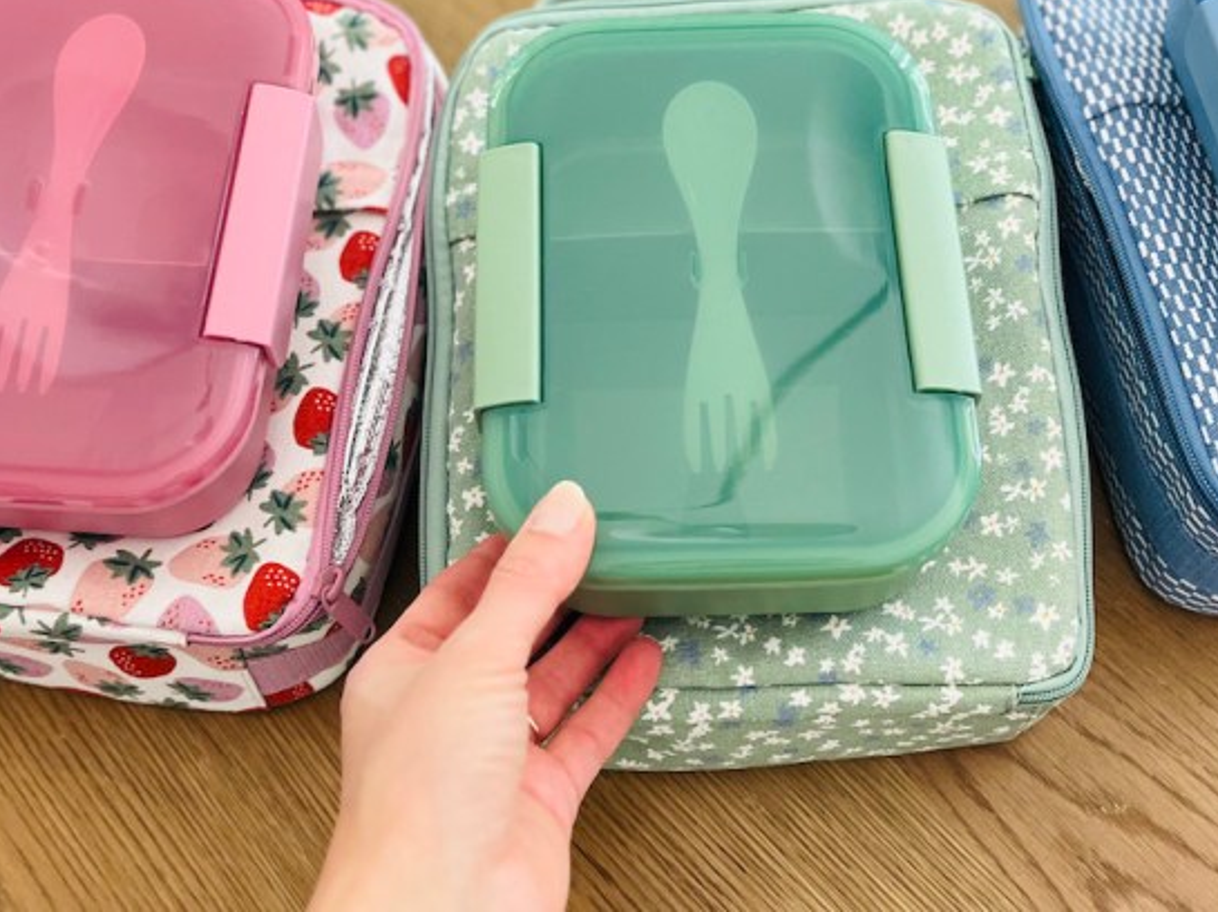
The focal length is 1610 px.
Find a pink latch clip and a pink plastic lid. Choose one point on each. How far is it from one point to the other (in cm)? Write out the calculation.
Pink latch clip: at (264, 222), depth ≈ 50.7 cm
Pink plastic lid: at (61, 244), depth ≈ 50.4 cm
Difference across the image ≈ 6.3 cm
Depth difference = 50.7 − 50.4 = 0.3 cm
Straight-line distance = √(difference across the image² + depth difference²) = √(6.3² + 0.3²) = 6.3 cm
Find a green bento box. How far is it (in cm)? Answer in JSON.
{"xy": [725, 309], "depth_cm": 49.1}
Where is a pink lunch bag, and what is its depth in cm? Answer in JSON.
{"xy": [86, 325], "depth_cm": 49.6}
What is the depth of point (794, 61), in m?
0.524
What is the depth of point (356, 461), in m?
0.533
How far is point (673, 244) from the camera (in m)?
0.500
